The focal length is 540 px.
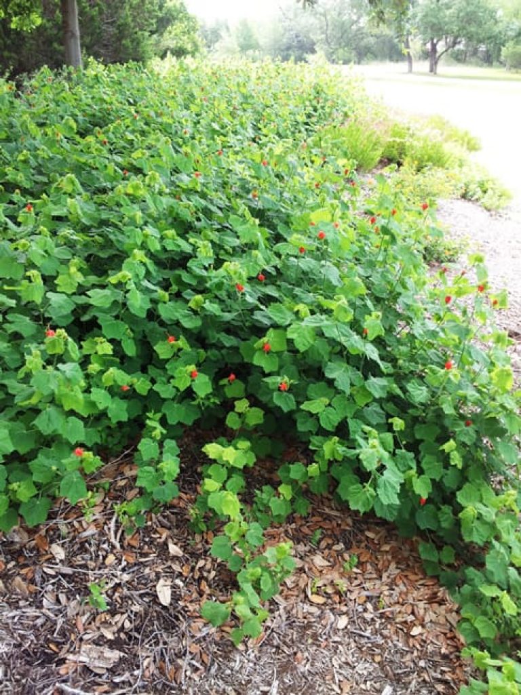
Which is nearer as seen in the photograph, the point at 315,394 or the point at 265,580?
the point at 265,580

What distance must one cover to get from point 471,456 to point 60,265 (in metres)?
1.92

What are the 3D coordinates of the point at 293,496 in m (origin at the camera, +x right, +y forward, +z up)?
(0.14, 2.27, -0.63)

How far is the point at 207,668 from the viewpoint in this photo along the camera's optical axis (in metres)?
1.75

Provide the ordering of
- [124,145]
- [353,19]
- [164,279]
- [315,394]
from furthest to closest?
[353,19] > [124,145] > [164,279] > [315,394]

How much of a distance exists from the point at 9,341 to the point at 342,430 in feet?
4.73

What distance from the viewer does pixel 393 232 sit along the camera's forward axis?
2.69m

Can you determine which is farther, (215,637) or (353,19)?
(353,19)

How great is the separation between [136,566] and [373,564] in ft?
3.11

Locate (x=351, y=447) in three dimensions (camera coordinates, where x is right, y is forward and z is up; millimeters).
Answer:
(380, 2250, -419)

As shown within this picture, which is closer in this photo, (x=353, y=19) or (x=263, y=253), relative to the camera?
(x=263, y=253)

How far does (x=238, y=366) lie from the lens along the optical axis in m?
2.54

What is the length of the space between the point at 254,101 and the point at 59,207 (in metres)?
4.38

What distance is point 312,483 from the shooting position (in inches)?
85.5

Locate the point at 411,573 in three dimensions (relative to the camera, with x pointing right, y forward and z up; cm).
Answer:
(61, 217, -92)

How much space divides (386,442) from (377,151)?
567 cm

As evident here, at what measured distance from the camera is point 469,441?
2.13 metres

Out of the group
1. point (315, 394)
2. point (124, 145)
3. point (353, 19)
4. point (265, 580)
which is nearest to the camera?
point (265, 580)

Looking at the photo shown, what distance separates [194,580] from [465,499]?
1.06m

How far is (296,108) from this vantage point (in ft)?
22.3

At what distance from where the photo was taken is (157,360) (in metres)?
2.33

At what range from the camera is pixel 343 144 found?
6418 millimetres

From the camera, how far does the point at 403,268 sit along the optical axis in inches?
103
